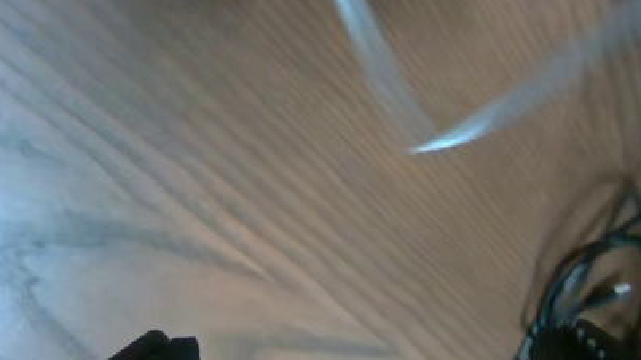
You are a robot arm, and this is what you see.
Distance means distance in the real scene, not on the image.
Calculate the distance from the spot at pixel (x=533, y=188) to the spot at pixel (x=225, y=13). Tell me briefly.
Best guess: 20.5 cm.
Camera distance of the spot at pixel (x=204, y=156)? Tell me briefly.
Somewhere near 20.3 cm.
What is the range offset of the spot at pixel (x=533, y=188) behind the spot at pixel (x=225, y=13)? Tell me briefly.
Something like 11.4 cm.
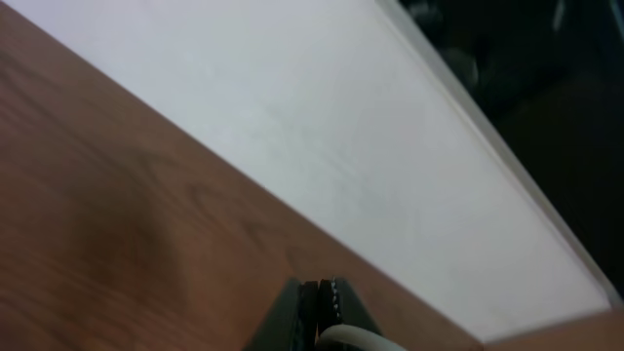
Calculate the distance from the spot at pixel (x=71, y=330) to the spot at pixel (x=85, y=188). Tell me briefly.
Best guess: 16.1 cm.
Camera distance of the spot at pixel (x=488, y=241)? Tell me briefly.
Somewhere near 69.7 cm.
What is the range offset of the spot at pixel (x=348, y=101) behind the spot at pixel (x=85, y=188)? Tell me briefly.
Something like 11.6 cm.
